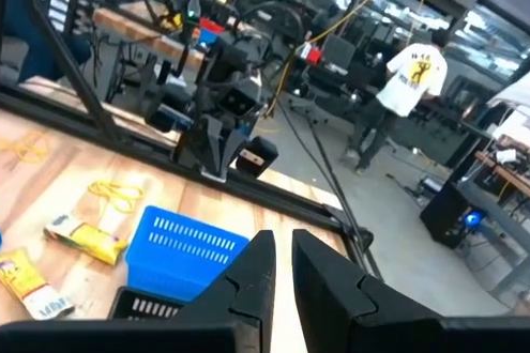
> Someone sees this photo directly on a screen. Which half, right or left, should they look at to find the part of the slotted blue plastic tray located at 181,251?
left
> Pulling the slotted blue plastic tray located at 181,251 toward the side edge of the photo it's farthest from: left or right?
right
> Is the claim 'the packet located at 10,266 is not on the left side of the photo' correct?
no
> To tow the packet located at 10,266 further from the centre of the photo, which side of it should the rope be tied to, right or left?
left
